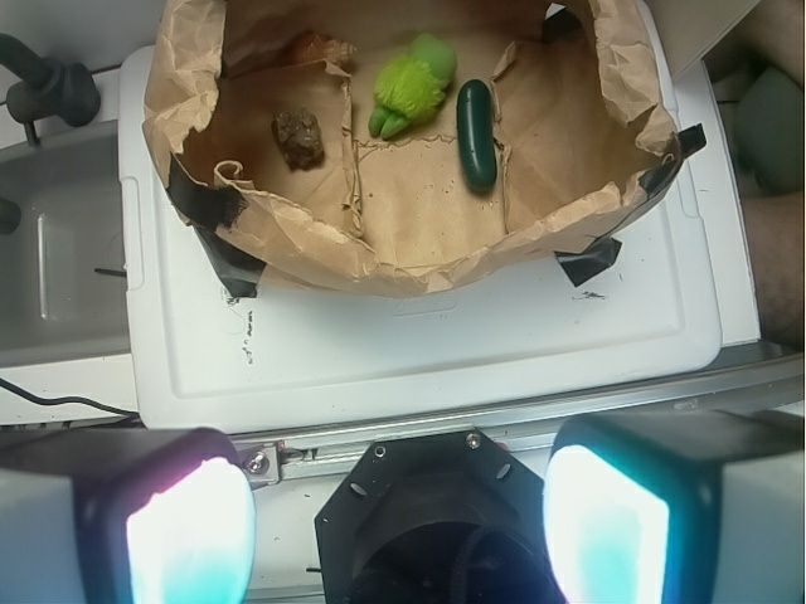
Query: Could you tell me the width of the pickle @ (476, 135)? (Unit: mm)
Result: 24 millimetres wide.
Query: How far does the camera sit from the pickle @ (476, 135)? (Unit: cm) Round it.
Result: Somewhere near 27 centimetres.
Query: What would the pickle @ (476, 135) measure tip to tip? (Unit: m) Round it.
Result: It's 0.08 metres long.
